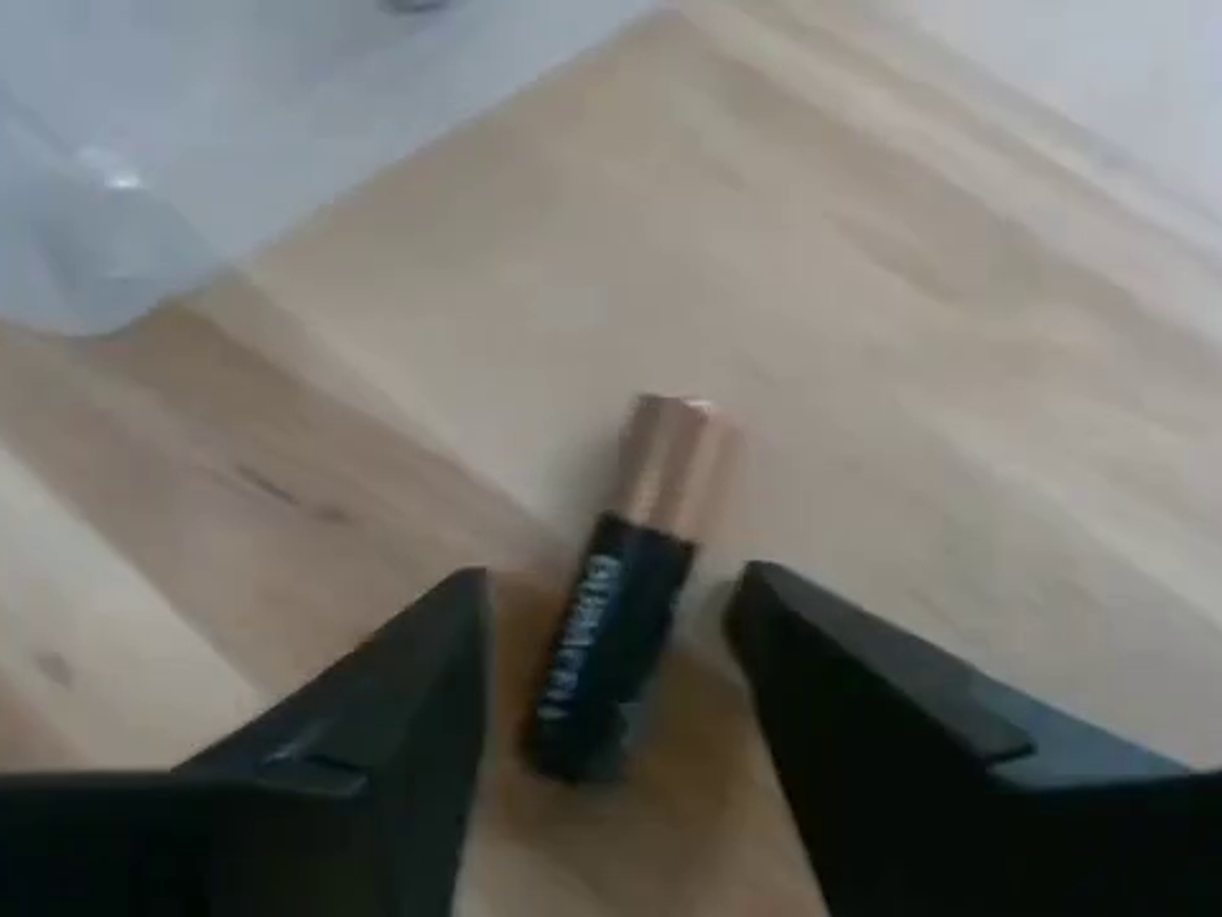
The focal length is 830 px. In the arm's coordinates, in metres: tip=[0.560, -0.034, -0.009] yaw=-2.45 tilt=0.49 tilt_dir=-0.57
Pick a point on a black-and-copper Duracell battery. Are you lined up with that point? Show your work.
Black-and-copper Duracell battery: at (614, 632)
Where the gripper would land: (631, 602)
Error right in the picture ≈ -0.001 m
Error up in the picture ≈ -0.002 m
Picture right, in the arm's axes = (cos(yaw), sin(yaw)) = (cos(-2.45), sin(-2.45)) = (-0.770, -0.638)
Picture up, in the arm's axes = (-sin(yaw), cos(yaw)) = (0.638, -0.770)
Move = error right × picture right + error up × picture up = -0.001 × (-0.770, -0.638) + (-0.002) × (0.638, -0.770) = (-0.001, 0.002) m
Goal = tip + move = (0.560, -0.034) + (-0.001, 0.002) = (0.559, -0.032) m
Distance to move = √((-0.001)² + 0.002²) = 0.002 m
Lined up (within 0.02 m)? 0.002 < 0.02, so yes
